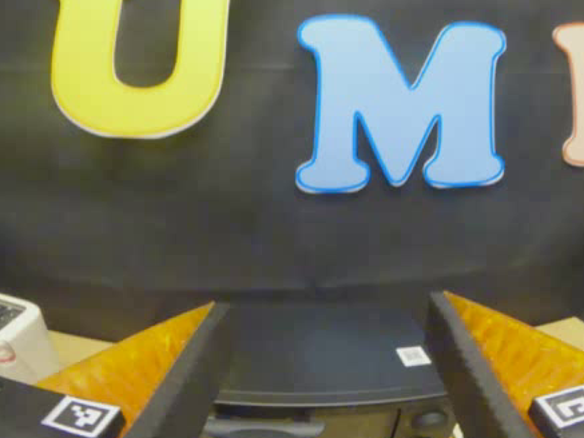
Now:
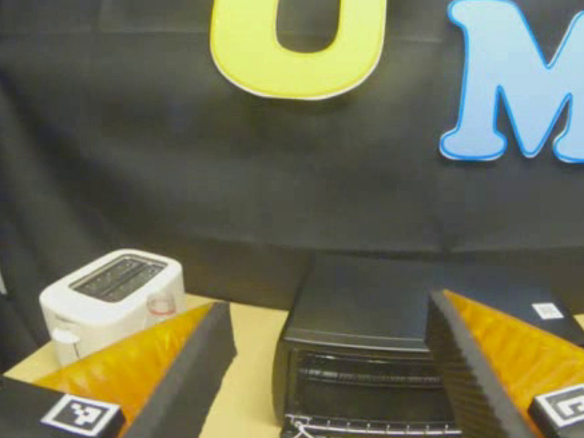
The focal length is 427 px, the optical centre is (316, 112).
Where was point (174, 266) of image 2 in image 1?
[32, 309]
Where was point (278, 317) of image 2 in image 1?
hidden
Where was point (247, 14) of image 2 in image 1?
[86, 47]
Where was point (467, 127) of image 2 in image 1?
[324, 157]
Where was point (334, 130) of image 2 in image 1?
[186, 166]
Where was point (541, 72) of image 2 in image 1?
[405, 94]
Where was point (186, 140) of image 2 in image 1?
[37, 183]
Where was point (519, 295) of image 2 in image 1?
[383, 340]
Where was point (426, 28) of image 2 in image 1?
[277, 54]
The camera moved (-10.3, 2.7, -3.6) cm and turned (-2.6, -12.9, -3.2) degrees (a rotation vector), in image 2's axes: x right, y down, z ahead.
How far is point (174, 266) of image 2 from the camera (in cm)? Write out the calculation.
In image 1: (32, 309)
Lens distortion: too large to triangulate
Depth by eye ≈ 61.1 cm
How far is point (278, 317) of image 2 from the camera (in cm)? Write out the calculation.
In image 1: hidden, so can't triangulate
Depth by eye ≈ 73.3 cm
